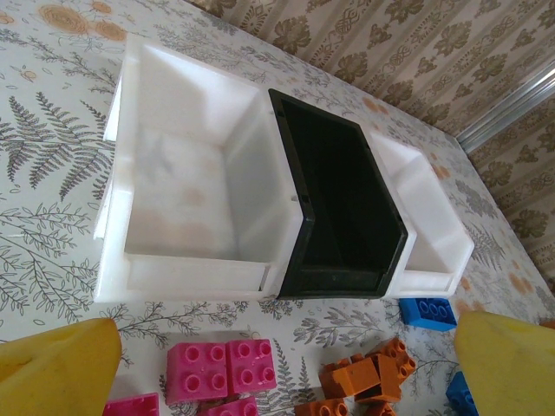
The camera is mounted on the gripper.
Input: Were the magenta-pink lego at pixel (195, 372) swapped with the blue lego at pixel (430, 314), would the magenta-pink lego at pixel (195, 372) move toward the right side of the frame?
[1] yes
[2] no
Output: [1] yes
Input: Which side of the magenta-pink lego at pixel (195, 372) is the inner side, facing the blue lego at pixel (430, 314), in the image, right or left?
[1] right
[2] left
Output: [1] right
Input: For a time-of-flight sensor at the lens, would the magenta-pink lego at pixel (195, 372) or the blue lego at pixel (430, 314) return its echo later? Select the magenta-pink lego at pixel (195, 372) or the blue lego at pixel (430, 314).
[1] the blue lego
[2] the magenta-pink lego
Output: [1] the blue lego
